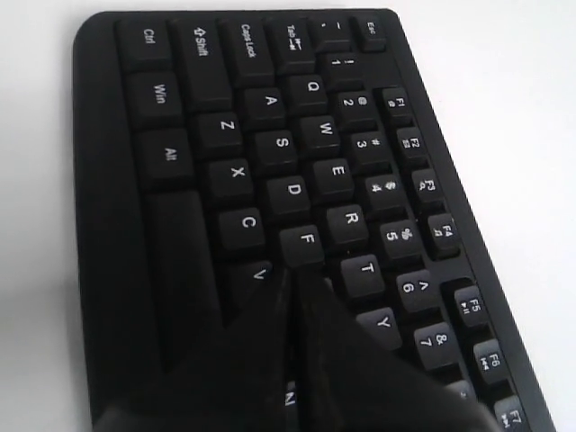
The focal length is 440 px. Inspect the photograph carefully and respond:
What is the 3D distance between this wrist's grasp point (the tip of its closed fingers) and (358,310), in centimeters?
4.0

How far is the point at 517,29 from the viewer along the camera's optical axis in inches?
10.47

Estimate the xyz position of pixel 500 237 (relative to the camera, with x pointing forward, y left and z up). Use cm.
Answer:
(20.8, -9.9, -1.8)

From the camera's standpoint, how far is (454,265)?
171 millimetres

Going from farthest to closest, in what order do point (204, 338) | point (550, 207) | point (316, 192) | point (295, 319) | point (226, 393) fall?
point (550, 207) > point (316, 192) > point (204, 338) > point (295, 319) > point (226, 393)

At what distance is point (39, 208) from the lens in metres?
0.15

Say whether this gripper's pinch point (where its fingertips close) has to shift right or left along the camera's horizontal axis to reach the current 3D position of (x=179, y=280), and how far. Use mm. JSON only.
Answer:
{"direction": "left", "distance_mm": 35}

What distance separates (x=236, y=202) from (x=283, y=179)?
20mm

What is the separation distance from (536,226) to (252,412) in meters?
0.21

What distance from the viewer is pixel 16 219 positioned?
148 mm

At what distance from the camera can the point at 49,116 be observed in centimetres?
16.4

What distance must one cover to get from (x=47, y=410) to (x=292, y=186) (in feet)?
0.34

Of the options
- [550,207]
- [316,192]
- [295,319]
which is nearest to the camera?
[295,319]

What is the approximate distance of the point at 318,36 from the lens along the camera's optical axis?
0.19 m

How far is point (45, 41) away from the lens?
0.570 ft

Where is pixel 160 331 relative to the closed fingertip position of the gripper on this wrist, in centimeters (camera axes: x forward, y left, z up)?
(1.5, 4.0, -0.7)

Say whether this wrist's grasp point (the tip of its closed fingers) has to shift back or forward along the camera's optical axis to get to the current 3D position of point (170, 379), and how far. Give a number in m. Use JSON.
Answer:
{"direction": "back", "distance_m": 0.057}

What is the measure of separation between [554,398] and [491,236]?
0.233 feet

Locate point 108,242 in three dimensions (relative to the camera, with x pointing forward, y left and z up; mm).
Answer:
(142, 57, -14)

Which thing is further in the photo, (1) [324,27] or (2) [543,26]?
(2) [543,26]

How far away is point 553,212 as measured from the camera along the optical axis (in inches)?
8.78

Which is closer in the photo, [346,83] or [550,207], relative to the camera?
[346,83]

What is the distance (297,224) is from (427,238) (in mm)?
52

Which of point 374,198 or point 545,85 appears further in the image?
point 545,85

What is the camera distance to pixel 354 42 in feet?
0.65

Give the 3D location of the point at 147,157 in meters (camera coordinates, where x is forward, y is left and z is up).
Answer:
(0.151, 0.048, 0.014)

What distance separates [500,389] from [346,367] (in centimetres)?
11.6
